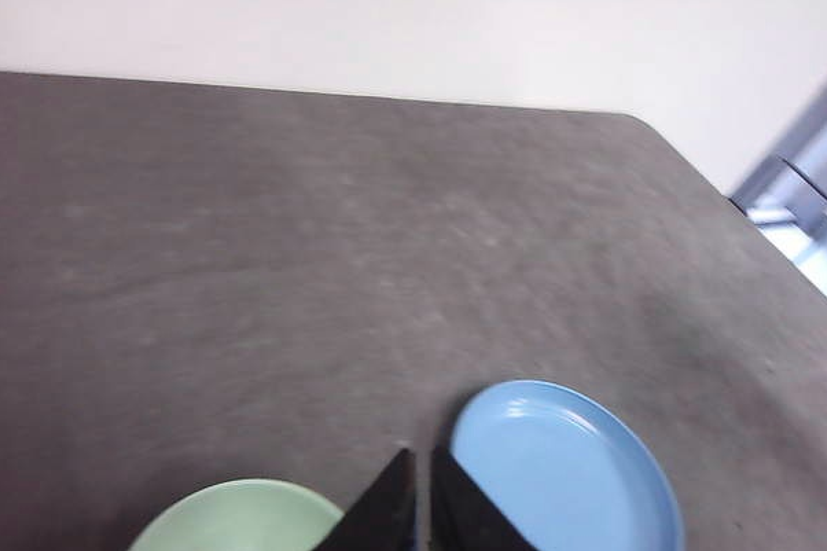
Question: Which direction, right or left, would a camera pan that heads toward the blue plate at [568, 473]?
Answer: right

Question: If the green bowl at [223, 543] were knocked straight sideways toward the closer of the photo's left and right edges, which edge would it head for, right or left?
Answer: left

